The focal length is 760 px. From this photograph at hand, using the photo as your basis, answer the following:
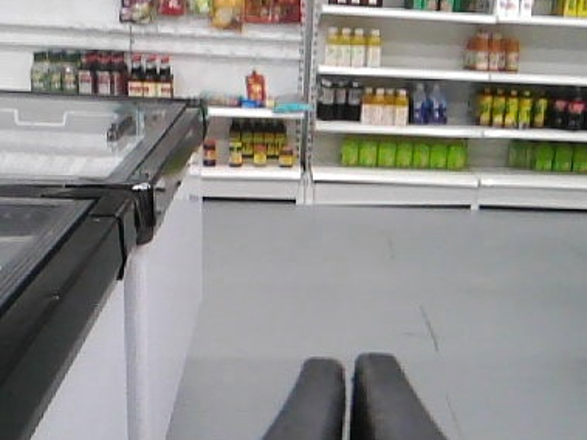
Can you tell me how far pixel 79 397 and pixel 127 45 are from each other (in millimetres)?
3508

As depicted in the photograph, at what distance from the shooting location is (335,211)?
384.5 centimetres

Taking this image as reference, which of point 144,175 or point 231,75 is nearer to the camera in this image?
point 144,175

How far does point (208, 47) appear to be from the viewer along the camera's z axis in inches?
160.41

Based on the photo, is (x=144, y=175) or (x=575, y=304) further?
(x=575, y=304)

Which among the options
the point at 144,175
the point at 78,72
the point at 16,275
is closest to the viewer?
the point at 16,275

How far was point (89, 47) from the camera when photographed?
4078 mm

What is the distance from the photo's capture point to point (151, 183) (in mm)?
1053

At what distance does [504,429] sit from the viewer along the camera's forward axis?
6.483 ft

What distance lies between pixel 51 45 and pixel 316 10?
138.3 centimetres

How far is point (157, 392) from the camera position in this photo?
122.2 centimetres

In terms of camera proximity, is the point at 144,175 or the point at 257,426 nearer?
the point at 144,175

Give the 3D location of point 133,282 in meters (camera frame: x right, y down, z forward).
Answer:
(-0.212, 0.084, 1.044)

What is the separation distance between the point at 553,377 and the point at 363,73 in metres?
2.039

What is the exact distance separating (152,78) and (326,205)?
107.6 centimetres

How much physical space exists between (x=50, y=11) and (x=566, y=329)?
3002mm

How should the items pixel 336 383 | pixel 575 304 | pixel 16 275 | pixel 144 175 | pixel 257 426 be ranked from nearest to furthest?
pixel 336 383 < pixel 16 275 < pixel 144 175 < pixel 257 426 < pixel 575 304

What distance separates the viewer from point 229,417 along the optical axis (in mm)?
2018

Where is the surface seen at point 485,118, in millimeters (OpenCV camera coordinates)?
(1025, -544, 4014)

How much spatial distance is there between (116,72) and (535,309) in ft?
7.706

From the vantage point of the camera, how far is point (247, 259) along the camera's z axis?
3.163m

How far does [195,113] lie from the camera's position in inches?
63.07

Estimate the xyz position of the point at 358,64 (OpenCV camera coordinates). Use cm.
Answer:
(32.7, -78.6, 383.0)
